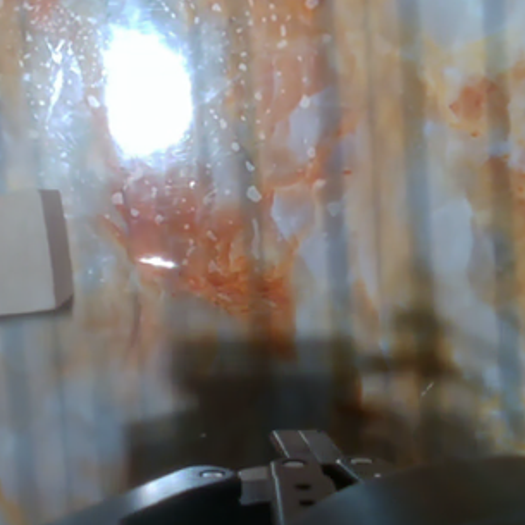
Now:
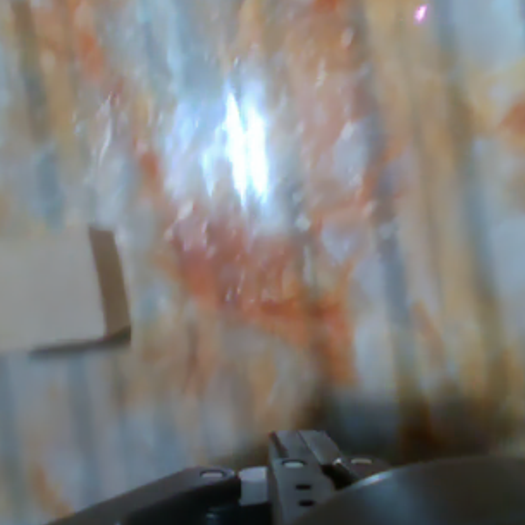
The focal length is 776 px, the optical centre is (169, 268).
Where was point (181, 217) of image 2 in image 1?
[131, 181]
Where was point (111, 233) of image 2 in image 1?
[58, 194]
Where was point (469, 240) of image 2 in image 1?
[412, 220]
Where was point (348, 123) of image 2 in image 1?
[306, 93]
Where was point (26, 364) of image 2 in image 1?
out of view
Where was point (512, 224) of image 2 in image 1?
[454, 207]
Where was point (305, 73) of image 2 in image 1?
[267, 37]
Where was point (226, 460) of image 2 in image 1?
[164, 435]
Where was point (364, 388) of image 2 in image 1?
[301, 364]
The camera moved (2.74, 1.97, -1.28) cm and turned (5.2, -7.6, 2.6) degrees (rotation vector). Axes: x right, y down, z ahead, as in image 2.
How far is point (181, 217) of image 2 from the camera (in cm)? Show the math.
In image 1: (131, 181)
Lens distortion: small
Corrected for the turn = (131, 181) rotated by (-5.2, 7.6, -2.6) degrees = (232, 251)
Shift in x = 232 - 181 = 51 px
Pixels from centre = 232 - 169 = 63 px
Depth = (focal length × move right - pixels from centre × move ahead) / shift = (776 × 2.74 - 63 × (-1.28)) / 51 = (2126.24 - (-80.64)) / 51 = 2206.88 / 51 = 43.3 cm
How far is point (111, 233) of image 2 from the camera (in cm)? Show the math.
In image 1: (58, 194)
Lens distortion: small
Corrected for the turn = (58, 194) rotated by (-5.2, 7.6, -2.6) degrees = (160, 268)
Shift in x = 160 - 111 = 49 px
Pixels from centre = 160 - 169 = -9 px
Depth = (focal length × move right - pixels from centre × move ahead) / shift = (776 × 2.74 - (-9) × (-1.28)) / 49 = (2126.24 - 11.52) / 49 = 2114.72 / 49 = 43.2 cm
